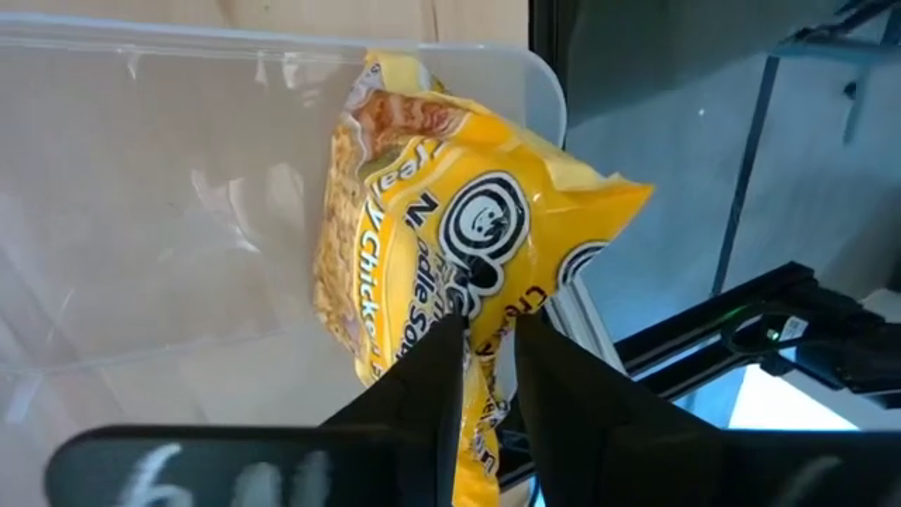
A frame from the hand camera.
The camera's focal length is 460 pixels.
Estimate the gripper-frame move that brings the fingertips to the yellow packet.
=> Left 0.6 centimetres / up 2.6 centimetres / forward 1.6 centimetres.
